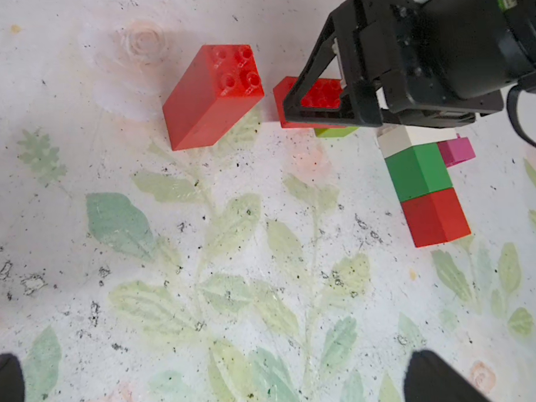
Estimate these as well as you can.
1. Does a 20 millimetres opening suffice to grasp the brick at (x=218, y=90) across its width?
No
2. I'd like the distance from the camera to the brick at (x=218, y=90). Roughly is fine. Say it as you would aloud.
Two hundred fourteen millimetres
